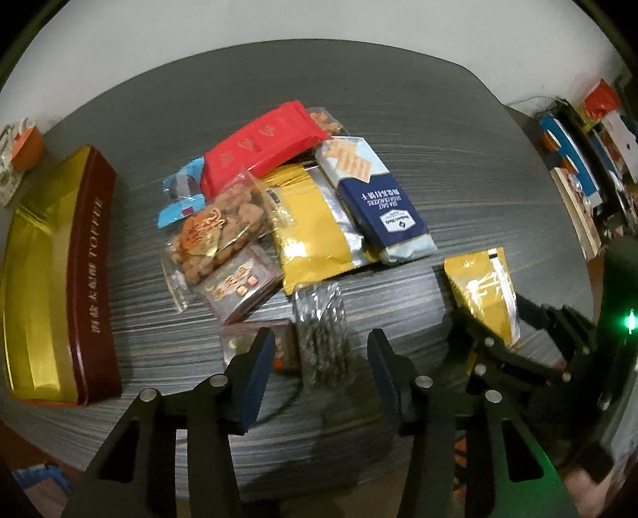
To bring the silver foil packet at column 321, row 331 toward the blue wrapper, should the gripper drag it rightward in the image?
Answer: no
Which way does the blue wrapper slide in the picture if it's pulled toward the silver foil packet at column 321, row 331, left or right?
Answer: right
